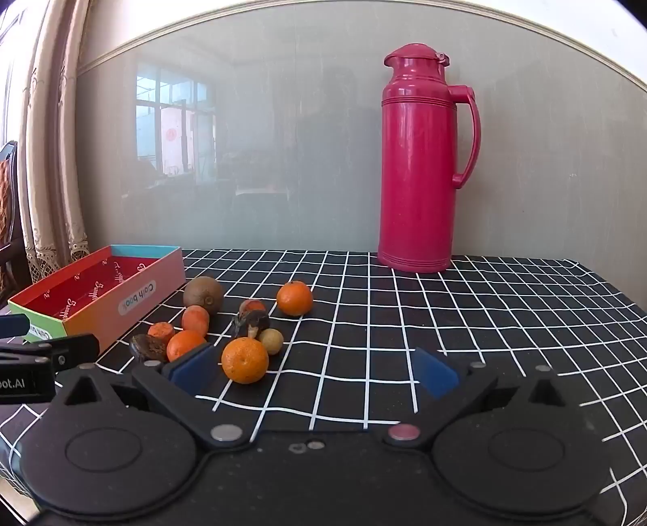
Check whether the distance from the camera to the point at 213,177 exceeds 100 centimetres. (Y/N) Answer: N
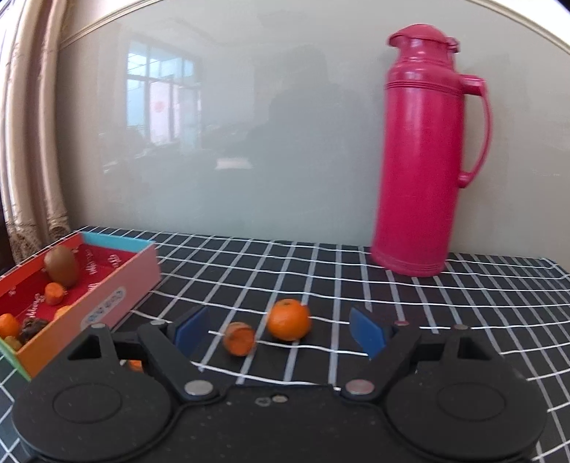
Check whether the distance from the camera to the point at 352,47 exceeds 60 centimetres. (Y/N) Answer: N
